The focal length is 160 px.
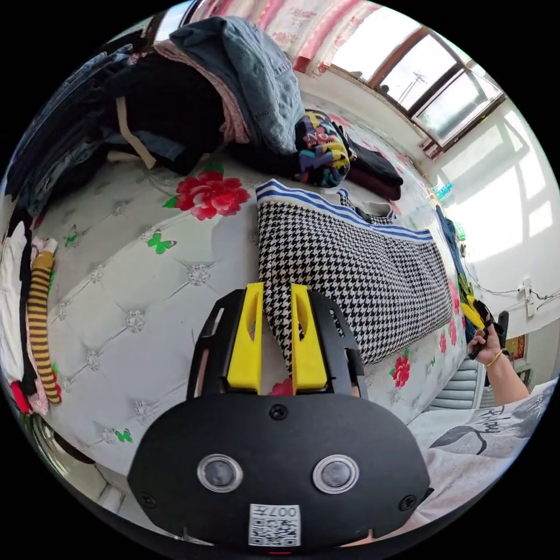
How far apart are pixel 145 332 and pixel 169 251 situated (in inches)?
4.74

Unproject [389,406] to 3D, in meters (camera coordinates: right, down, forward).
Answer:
(0.224, 0.261, 0.249)

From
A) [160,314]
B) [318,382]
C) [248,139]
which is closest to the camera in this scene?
[318,382]

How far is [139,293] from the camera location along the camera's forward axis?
6.81 inches

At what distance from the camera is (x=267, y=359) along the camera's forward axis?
0.21 metres

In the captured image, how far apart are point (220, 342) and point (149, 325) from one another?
0.17 m

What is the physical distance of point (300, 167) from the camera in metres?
0.31

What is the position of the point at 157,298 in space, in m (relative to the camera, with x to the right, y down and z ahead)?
(-0.170, 0.019, 0.182)

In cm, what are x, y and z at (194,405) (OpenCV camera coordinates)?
(-3.3, 4.4, 4.4)

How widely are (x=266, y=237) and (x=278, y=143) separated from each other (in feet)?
0.77

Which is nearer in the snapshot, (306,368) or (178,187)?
(306,368)

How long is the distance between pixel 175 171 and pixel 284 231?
0.27 metres

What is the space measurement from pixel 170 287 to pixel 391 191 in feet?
2.23

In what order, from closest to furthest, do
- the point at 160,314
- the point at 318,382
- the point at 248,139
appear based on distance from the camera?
the point at 318,382 < the point at 160,314 < the point at 248,139

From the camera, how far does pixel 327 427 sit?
0.134 feet

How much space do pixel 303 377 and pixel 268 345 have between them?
0.523 ft

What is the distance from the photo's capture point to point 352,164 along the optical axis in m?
0.39

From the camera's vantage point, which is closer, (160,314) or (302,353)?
(302,353)

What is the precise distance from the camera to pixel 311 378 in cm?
6.3

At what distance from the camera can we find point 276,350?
21.5 centimetres

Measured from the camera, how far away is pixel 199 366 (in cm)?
6.5

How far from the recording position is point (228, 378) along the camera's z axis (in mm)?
61

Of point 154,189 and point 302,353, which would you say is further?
point 154,189
